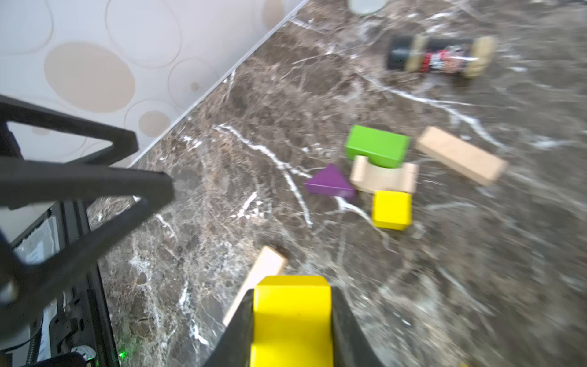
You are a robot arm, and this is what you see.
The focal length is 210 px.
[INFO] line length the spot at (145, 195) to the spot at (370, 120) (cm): 26.2
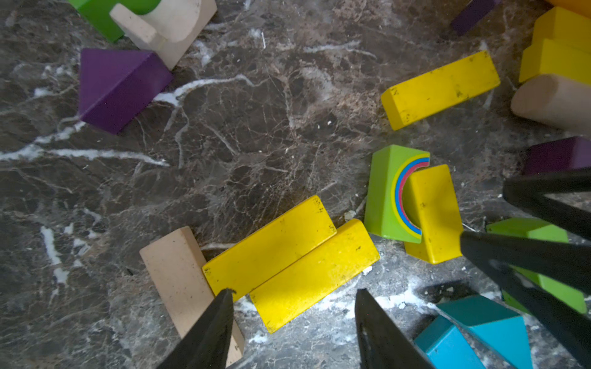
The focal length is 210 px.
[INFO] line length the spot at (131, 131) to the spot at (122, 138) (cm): 0.8
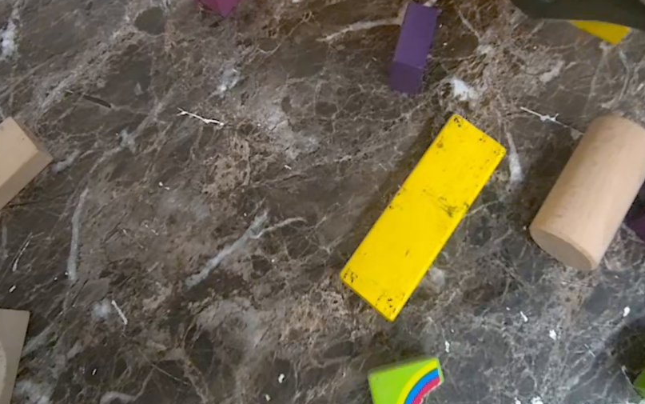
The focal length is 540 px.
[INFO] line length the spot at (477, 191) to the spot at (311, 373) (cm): 10.5
